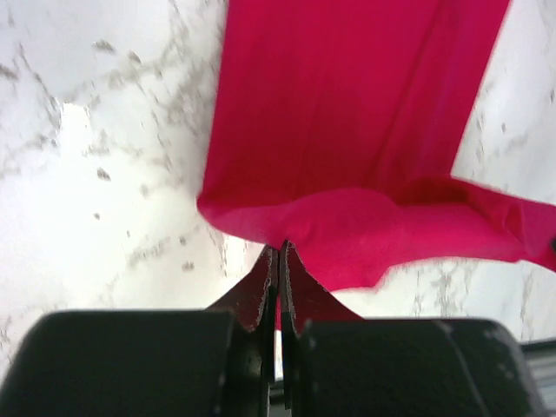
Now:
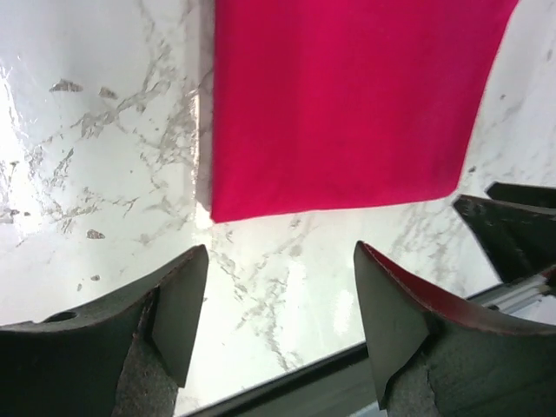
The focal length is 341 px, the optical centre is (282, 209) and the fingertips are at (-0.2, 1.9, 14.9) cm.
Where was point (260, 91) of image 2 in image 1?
[258, 77]
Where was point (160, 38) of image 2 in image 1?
[180, 22]
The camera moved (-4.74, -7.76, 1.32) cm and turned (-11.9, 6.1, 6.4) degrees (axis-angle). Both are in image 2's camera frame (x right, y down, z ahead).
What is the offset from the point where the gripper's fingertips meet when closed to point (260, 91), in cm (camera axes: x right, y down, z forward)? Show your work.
In image 1: (258, 77)
Lens distortion: small
Without the rotation = (258, 77) rotated by (11.9, -6.1, -6.4) degrees = (195, -10)
Parallax in y = -10 - 91 = -101 px
Pixels from centre = -10 - 209 = -219 px
Depth = (focal length * move down - pixels from centre * move ahead) / parallax = (341 * (-7.76) - (-219) * 1.32) / (-101) = (-2646.16 - (-289.08)) / (-101) = -2357.08 / (-101) = 23.3 cm
Right of the camera = (x - centre x) * depth / focal length = (260 - 282) * 23.3 / 341 = -1.5 cm
Down from the camera = (y - centre y) * depth / focal length = (91 - 209) * 23.3 / 341 = -8.1 cm
From the fingertips = (right, down, depth) - fingertips = (-1.5, -8.1, 23.3) - (-0.2, 1.9, 14.9) = (-1.3, -10.0, 8.4) cm
Would closing now pinch that exact spot? no
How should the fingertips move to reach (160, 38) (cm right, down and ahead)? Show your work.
In image 1: (180, 22)
Lens distortion: small
Without the rotation = (180, 22) rotated by (11.9, -6.1, -6.4) degrees = (90, -77)
Parallax in y = -77 - 38 = -115 px
Pixels from centre = -77 - 209 = -286 px
Depth = (focal length * move down - pixels from centre * move ahead) / parallax = (341 * (-7.76) - (-286) * 1.32) / (-115) = (-2646.16 - (-377.52)) / (-115) = -2268.64 / (-115) = 19.7 cm
Right of the camera ≈ -7.2 cm
Down from the camera ≈ -10.0 cm
From the fingertips = (right, down, depth) - fingertips = (-7.2, -10.0, 19.7) - (-0.2, 1.9, 14.9) = (-7.0, -11.9, 4.8) cm
Would closing now pinch that exact spot? no
